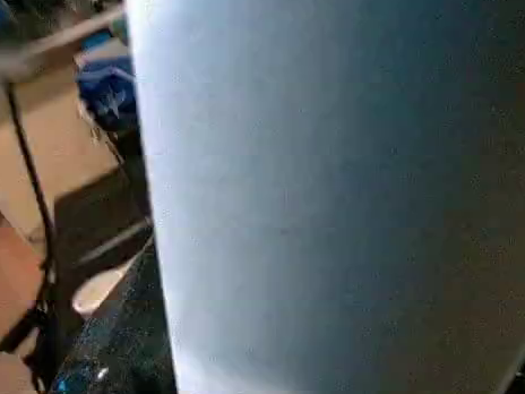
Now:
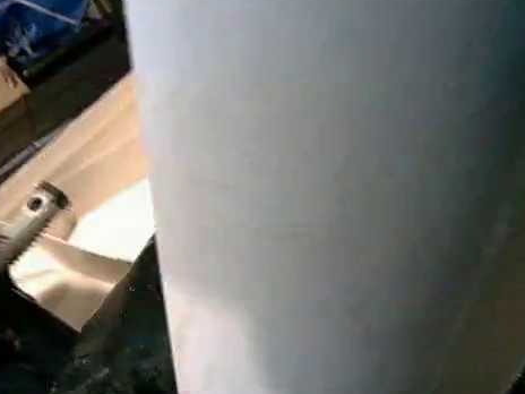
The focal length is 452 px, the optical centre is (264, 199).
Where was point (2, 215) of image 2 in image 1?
hidden
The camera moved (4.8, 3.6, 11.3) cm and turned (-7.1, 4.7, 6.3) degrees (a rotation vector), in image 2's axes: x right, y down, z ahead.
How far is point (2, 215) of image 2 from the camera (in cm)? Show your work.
Match in image 1: hidden, so can't triangulate
Depth ≈ 39.1 cm
